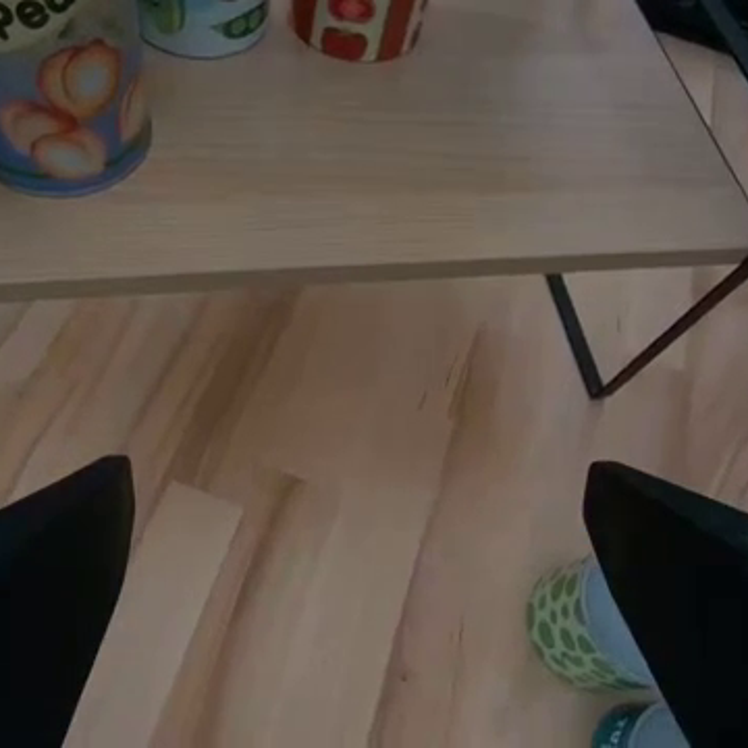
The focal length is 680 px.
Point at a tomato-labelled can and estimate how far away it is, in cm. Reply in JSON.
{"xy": [377, 38], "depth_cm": 29.5}
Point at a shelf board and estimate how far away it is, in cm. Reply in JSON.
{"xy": [505, 154], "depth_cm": 28.6}
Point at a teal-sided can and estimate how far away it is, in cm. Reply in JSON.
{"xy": [40, 55], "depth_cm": 19.6}
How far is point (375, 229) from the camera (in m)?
0.26
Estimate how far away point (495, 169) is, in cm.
28.1
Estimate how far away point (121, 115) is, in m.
0.23
